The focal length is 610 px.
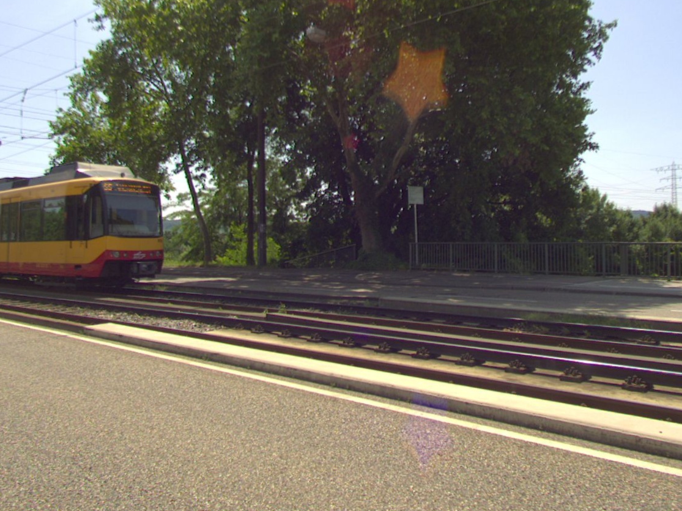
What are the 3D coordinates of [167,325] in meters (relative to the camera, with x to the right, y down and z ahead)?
(-3.20, 1.25, 11.44)

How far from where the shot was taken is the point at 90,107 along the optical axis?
42.9 meters

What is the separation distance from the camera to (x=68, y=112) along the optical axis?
138 ft

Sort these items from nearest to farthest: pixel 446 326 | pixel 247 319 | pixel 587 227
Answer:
pixel 446 326 → pixel 247 319 → pixel 587 227

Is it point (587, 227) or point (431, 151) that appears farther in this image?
point (587, 227)

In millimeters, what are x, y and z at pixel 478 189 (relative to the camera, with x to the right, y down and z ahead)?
(5907, -2783, 26091)

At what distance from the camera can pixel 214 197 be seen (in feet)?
121

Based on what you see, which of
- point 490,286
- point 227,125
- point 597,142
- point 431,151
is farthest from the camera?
point 431,151

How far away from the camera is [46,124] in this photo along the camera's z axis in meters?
40.5

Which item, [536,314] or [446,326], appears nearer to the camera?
[446,326]

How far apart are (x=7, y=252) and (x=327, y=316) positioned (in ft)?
47.6

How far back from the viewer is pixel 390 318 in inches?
428

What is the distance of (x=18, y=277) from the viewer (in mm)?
21943

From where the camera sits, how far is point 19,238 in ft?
67.5

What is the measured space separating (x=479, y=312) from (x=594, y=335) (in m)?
2.68

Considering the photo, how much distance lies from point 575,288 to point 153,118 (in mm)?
29246

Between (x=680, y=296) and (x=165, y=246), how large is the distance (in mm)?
13504

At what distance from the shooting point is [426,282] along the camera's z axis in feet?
68.9

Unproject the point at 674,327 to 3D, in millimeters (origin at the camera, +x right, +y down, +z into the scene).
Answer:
(5376, 1123, 9792)

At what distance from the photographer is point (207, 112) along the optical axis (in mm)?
25441

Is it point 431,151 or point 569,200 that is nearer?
point 431,151

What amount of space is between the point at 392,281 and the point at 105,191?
1032 centimetres

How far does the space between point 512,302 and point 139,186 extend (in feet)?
34.2
